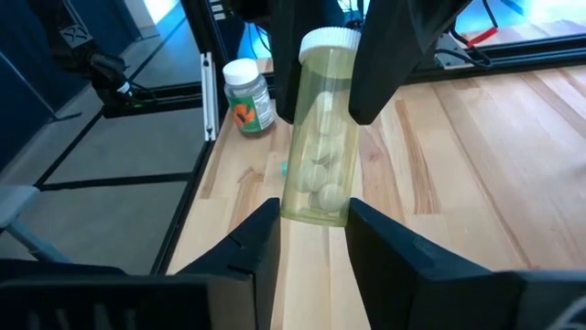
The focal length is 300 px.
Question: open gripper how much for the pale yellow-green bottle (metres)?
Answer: 0.020 meters

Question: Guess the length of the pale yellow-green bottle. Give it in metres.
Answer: 0.062 meters

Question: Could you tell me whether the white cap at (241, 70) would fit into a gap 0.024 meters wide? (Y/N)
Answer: N

